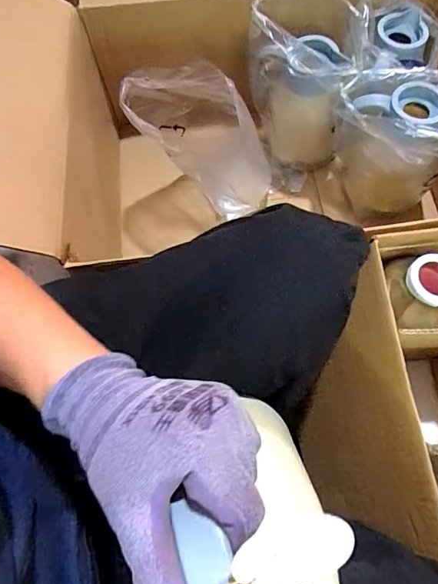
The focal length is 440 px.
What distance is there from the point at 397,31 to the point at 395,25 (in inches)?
0.41

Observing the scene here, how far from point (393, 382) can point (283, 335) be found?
150 millimetres

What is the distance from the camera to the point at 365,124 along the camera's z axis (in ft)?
2.145

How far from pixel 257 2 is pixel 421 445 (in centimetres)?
71.0

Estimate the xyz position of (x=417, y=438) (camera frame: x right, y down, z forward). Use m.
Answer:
(0.204, 0.149, 0.447)

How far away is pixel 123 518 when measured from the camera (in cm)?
21.6

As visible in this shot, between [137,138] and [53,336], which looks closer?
[53,336]

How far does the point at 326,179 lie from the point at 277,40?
0.289m

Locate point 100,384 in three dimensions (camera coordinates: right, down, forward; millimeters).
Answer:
(-68, 52, 257)

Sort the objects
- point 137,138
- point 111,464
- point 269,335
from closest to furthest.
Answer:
point 111,464 → point 269,335 → point 137,138

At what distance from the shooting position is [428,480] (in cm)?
43.3

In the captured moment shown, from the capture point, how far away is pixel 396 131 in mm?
637

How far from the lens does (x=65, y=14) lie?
0.726 m

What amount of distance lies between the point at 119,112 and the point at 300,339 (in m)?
0.687

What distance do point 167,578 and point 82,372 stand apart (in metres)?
0.113

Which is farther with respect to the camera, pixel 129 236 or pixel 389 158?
pixel 129 236

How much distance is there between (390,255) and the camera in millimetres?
534

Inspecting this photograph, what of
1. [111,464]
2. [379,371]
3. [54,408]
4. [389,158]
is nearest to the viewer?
[111,464]

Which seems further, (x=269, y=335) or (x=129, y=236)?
(x=129, y=236)

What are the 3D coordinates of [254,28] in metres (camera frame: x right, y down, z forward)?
(0.061, -0.449, 0.715)

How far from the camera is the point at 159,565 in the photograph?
0.207 meters

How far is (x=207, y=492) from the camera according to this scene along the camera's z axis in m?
0.212

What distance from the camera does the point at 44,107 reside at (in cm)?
103.4
